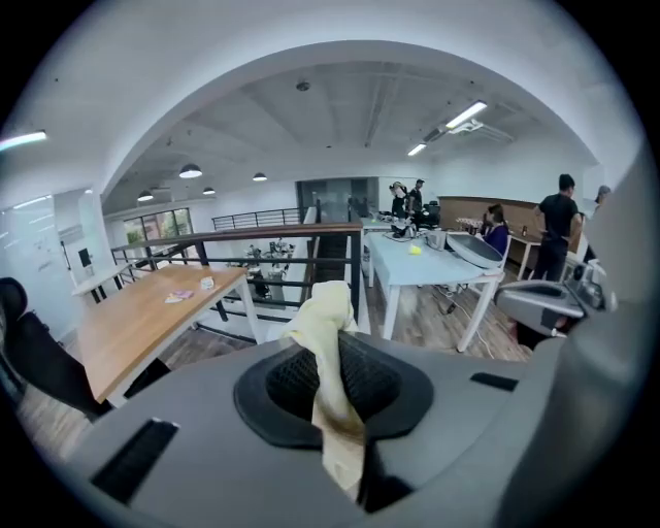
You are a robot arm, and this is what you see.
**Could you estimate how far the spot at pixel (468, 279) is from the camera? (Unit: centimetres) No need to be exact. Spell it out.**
Seventy centimetres

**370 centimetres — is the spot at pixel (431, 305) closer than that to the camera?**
Yes

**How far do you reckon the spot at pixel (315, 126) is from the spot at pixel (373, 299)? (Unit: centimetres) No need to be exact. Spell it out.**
Five hundred two centimetres

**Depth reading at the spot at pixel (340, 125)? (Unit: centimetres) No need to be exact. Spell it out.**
Three hundred eighty-two centimetres

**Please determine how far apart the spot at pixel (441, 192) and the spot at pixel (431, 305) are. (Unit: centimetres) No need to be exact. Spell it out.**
Five hundred seventy-three centimetres

